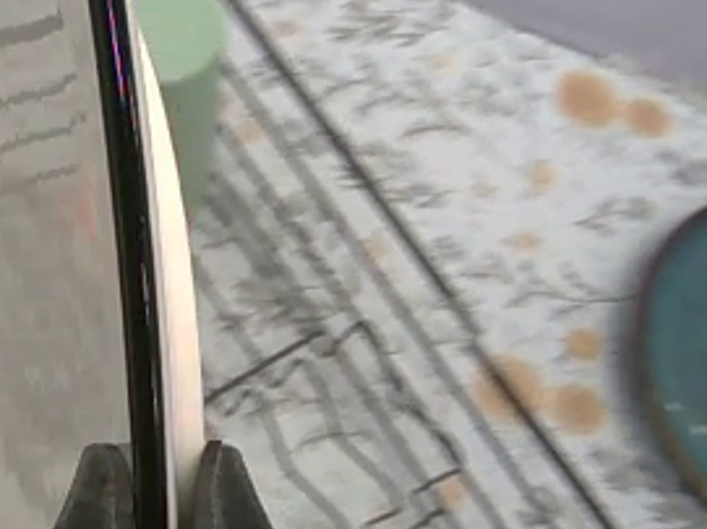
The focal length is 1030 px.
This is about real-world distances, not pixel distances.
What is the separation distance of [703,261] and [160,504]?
0.562 metres

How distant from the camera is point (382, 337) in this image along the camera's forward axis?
57.2 centimetres

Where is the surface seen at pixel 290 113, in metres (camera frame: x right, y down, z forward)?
(-0.038, -0.088, 0.611)

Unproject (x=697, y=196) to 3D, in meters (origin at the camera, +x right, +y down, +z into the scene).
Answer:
(0.206, -0.040, 0.671)

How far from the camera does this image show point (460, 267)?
1.981ft

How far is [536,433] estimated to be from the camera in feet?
1.891

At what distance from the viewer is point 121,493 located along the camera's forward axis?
0.116 m

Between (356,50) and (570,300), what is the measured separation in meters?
0.196

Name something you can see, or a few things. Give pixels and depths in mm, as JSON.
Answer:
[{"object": "rack", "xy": [390, 384], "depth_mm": 563}, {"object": "pale green cup", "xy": [186, 66], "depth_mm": 421}]

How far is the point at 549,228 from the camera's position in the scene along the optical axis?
63.1cm

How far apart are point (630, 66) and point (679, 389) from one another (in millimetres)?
218

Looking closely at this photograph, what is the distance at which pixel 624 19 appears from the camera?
2.231ft

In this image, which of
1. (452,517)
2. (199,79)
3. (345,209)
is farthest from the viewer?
(345,209)

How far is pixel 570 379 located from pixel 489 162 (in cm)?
13.7

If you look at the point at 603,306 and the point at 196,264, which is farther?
the point at 603,306

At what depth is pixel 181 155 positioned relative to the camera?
0.477 meters

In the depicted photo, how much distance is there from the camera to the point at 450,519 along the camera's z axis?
0.544 metres
